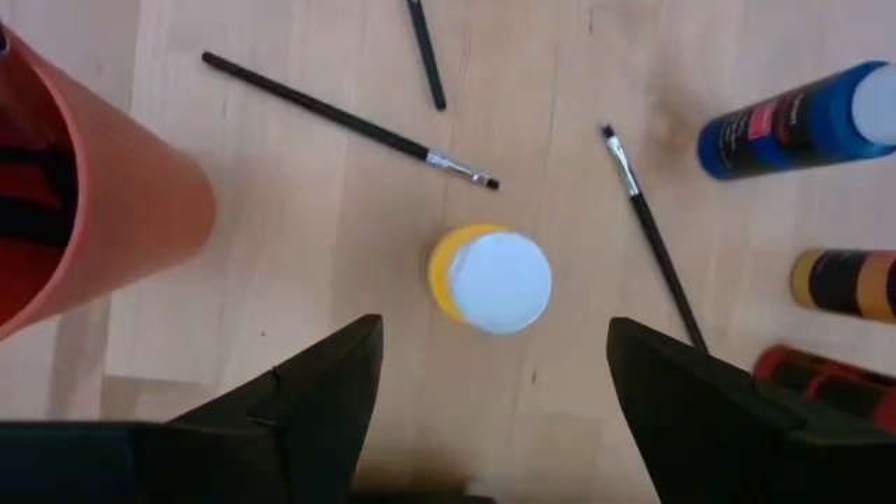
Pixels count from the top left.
Q: Operator check: the orange cup at (84, 210) left or right of TCP? Reply in plain English.
A: I'm going with left.
Q: In the end effector's frame, what displacement reaches the thin dark-handled paintbrush at (343, 119), in cm? Reply in plain English.
A: 5.9 centimeters left, 4.4 centimeters up and 11.5 centimeters forward from the fingertips.
Q: How far ahead of the fingertips, along the gripper's axis, is the blue bottle at (798, 125), in cm? Reply in plain English.
A: 8.3 centimeters in the pointing direction.
Q: how much left or right till im lined up with the blue bottle at (798, 125)
(Unit: cm) Reply in plain English.
A: Looks like 12.2 centimeters right.
Q: what correction lines the end effector up with the small yellow paint bottle at (489, 280)? horizontal and vertical
(Unit: cm) Reply in plain English.
A: Go 0.1 centimeters left and 0.9 centimeters up.
Q: how far away is the small yellow paint bottle at (489, 280) from the camera in this shot
(Unit: cm) Reply in plain English.
A: Approximately 11.8 centimeters.
